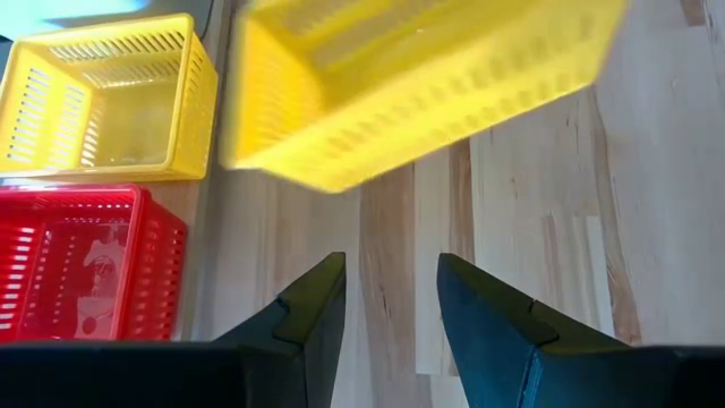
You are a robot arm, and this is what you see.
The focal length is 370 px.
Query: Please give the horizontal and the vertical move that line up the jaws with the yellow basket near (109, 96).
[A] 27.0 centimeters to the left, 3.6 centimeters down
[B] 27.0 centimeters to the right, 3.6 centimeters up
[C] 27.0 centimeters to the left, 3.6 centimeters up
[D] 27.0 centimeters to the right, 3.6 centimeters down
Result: [C]
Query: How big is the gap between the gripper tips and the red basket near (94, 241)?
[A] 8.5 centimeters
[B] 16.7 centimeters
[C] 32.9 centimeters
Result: [C]
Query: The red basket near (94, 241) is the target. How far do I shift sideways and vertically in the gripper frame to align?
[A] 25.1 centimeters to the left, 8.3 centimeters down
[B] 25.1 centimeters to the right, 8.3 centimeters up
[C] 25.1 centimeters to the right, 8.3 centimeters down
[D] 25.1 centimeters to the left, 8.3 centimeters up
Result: [A]
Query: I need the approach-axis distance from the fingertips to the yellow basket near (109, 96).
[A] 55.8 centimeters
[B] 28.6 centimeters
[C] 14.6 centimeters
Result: [B]
